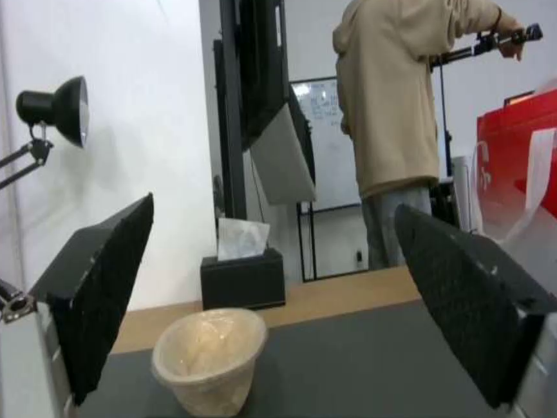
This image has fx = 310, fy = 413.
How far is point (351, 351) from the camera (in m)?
0.512
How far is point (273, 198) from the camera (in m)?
2.277
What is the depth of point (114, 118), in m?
0.872
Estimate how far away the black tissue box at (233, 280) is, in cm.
74.5
